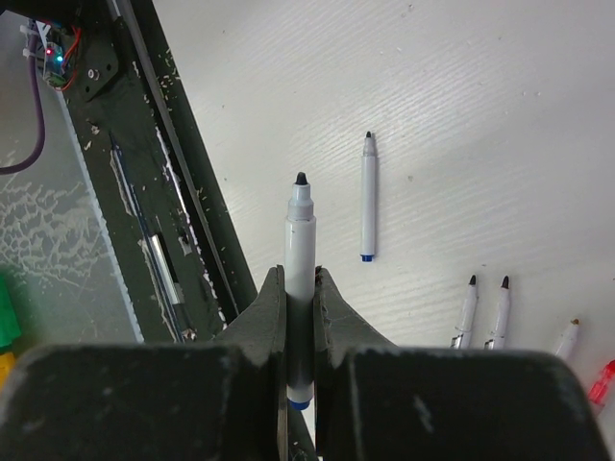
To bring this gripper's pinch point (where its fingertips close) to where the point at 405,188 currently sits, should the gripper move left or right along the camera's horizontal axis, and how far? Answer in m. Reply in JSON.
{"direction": "right", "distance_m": 0.065}

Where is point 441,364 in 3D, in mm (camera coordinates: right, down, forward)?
(12, 12, 34)

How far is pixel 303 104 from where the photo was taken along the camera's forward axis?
0.273 metres

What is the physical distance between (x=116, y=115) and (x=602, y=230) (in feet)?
1.320

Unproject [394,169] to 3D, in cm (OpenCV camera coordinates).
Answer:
(5.7, -4.1, 24.6)

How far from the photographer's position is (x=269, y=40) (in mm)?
281

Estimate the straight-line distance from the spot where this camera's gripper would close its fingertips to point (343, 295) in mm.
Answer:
130

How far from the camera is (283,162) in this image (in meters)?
0.286

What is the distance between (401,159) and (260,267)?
0.140m

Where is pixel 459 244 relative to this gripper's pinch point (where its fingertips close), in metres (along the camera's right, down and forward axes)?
(0.096, -0.009, 0.082)

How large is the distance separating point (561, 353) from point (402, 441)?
228mm

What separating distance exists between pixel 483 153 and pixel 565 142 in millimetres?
40

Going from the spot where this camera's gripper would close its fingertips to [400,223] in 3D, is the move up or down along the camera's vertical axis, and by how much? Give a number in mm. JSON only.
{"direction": "up", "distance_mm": 22}

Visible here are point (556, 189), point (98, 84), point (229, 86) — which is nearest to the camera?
point (556, 189)

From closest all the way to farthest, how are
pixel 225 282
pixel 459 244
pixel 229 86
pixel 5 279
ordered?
pixel 459 244, pixel 229 86, pixel 225 282, pixel 5 279

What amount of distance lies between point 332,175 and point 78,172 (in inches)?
12.05

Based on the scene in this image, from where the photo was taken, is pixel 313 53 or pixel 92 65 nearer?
pixel 313 53

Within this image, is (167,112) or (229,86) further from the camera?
(167,112)

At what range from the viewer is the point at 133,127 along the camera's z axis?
360 mm

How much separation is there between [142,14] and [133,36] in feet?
0.072

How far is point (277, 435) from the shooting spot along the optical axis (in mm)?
70

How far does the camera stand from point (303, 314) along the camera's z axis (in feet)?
0.358

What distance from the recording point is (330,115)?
26.4 centimetres

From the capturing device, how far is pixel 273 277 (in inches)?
5.12

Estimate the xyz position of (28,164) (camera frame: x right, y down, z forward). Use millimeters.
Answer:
(-345, -83, 458)

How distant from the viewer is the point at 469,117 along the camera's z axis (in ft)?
0.725

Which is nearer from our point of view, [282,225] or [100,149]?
[282,225]
